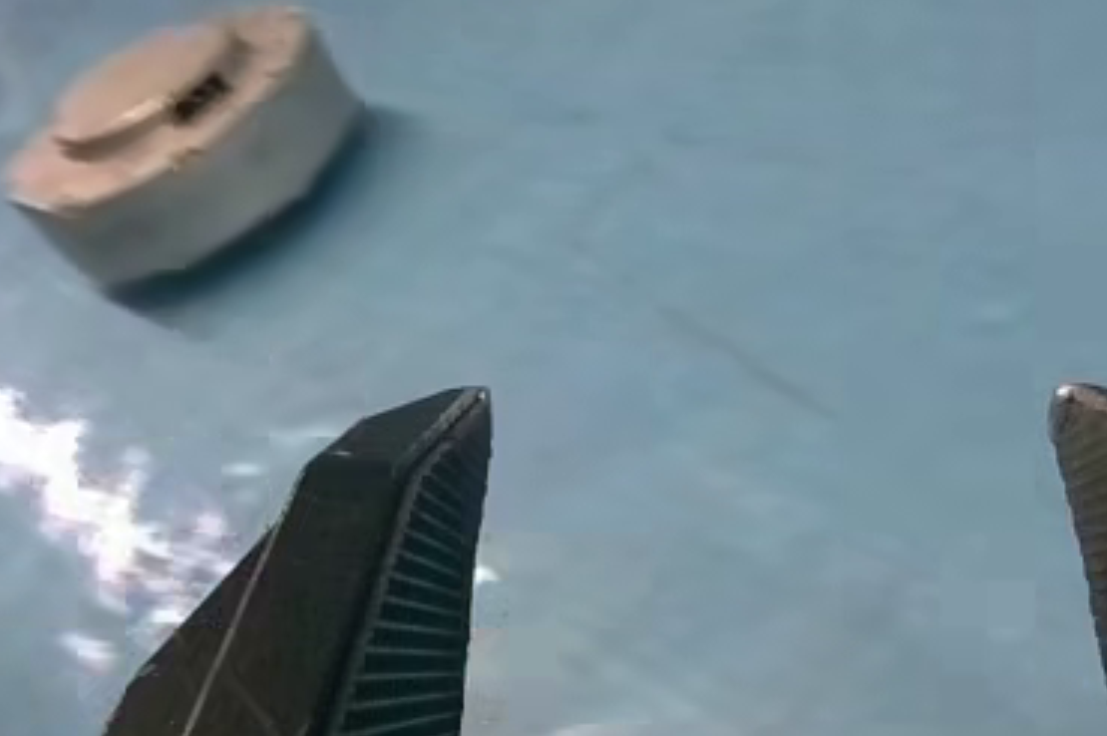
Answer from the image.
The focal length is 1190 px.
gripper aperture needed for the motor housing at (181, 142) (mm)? about 92 millimetres
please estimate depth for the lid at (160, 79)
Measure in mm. about 324 millimetres
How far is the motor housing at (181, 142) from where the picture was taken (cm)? about 30.6 centimetres
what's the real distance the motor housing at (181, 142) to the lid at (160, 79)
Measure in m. about 0.029 metres
